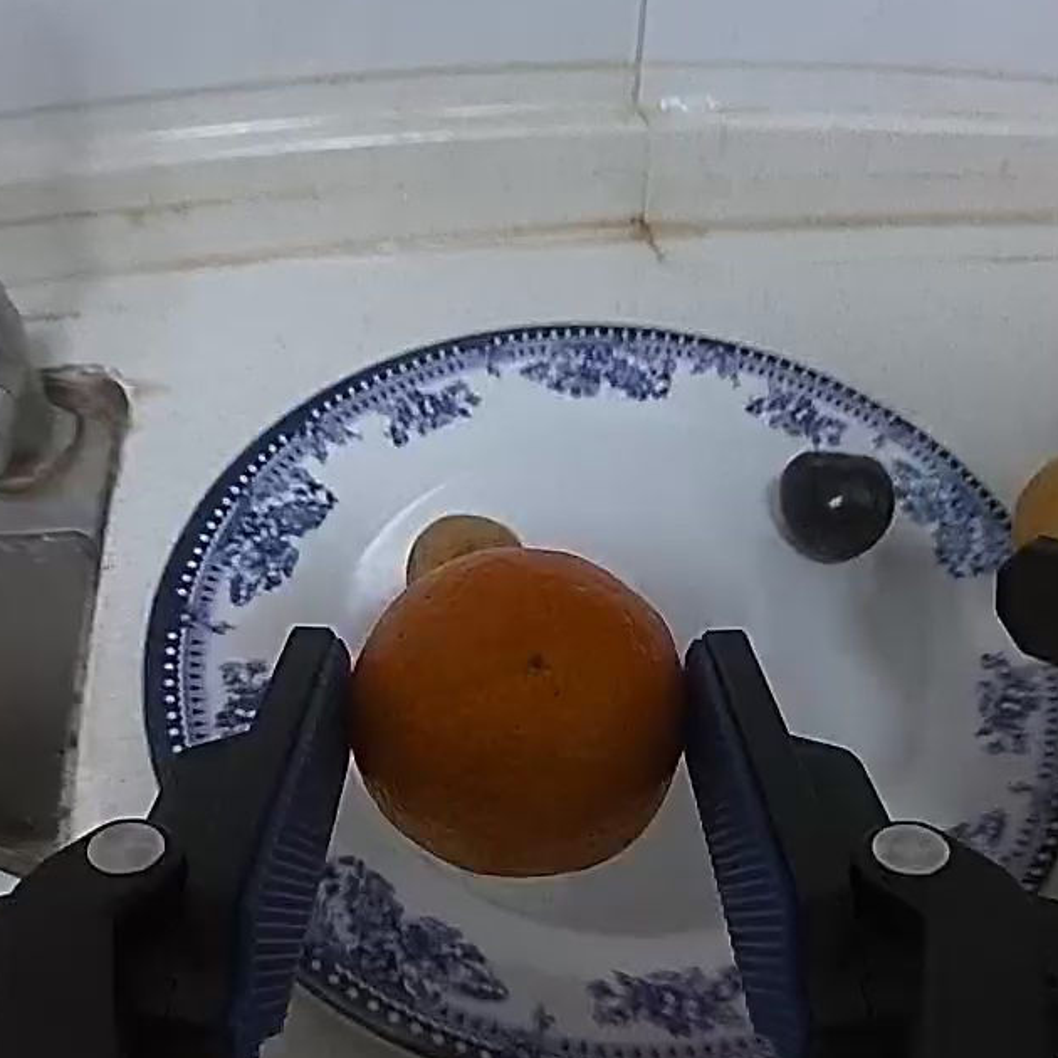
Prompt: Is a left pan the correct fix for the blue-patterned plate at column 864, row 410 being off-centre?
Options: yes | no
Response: no

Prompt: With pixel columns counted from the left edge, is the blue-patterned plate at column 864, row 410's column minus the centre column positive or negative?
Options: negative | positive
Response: positive

